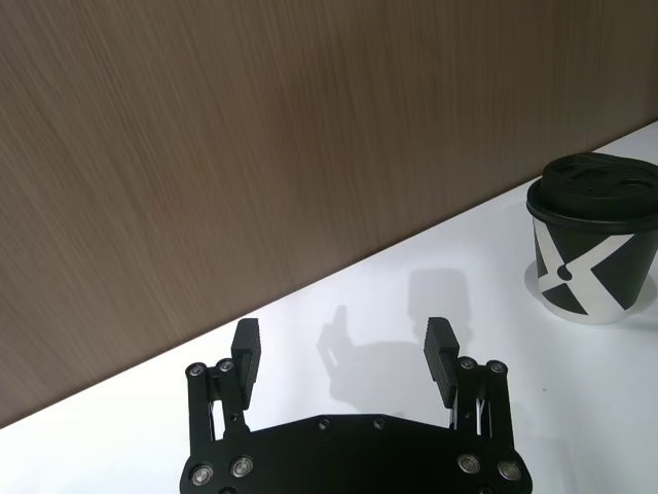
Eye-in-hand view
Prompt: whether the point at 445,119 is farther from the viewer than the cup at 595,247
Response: Yes

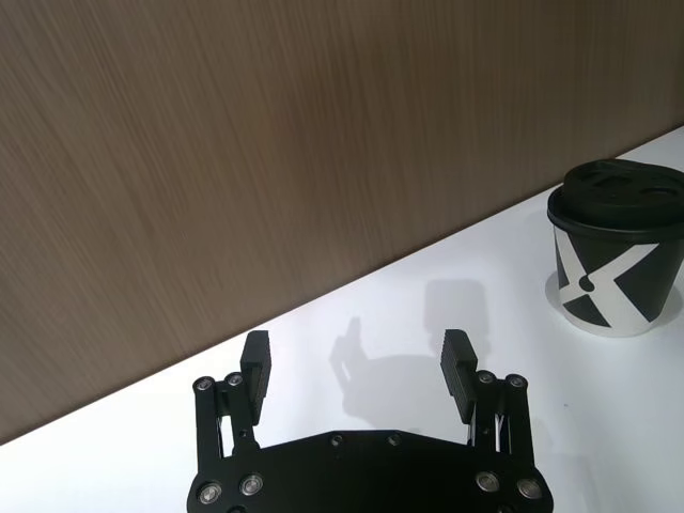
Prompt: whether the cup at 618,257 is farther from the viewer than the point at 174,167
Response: No

